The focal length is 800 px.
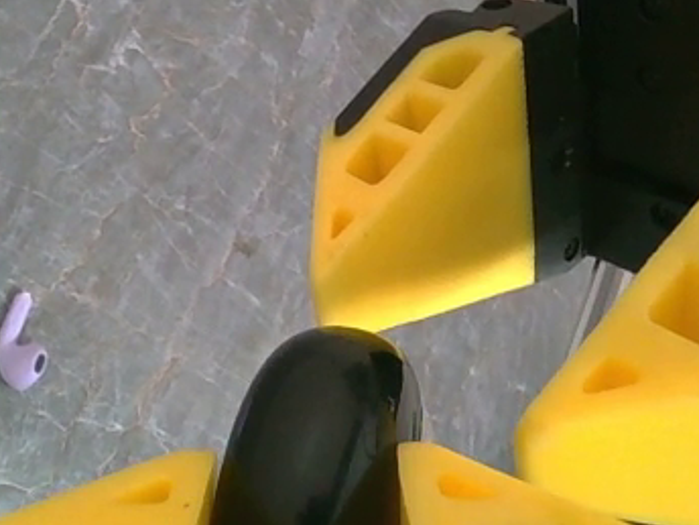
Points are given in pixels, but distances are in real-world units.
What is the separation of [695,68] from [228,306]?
0.234 metres

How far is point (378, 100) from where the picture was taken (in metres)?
0.155

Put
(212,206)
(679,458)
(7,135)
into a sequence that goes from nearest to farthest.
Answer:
(679,458) < (7,135) < (212,206)

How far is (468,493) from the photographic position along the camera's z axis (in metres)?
0.082

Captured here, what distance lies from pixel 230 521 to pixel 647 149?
0.121m

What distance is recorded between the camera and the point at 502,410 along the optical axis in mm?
502

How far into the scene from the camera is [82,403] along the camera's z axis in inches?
11.09

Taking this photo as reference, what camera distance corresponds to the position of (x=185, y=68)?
0.352m

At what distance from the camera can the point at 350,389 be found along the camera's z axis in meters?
0.092

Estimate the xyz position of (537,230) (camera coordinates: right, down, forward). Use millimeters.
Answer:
(39, -7, 173)

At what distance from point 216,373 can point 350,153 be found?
0.203 metres

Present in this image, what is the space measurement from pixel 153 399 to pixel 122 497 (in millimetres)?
236

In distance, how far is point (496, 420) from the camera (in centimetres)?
49.3

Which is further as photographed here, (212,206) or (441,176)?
(212,206)

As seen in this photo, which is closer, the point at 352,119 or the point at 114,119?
the point at 352,119

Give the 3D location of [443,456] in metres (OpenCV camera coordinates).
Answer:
(0.010, 0.020, 0.088)

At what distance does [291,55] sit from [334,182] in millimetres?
285

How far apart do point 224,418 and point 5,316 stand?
103 millimetres

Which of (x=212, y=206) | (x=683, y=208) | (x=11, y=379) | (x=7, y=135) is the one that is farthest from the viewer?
(x=212, y=206)

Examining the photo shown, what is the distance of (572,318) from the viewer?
1.986 ft

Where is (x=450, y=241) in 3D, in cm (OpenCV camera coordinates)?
(1.9, -0.4, 15.3)

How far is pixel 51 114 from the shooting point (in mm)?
294

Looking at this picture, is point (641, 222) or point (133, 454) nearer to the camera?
point (641, 222)
